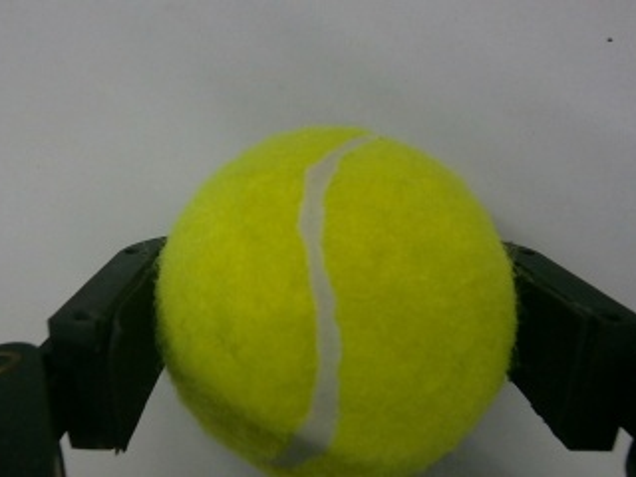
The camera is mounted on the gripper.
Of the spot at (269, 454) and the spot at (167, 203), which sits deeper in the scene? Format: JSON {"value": "spot at (167, 203)"}
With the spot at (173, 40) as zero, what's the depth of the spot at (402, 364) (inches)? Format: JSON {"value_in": -3.1}
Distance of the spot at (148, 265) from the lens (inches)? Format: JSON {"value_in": 3.2}
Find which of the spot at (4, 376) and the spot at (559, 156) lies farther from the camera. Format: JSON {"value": "spot at (559, 156)"}
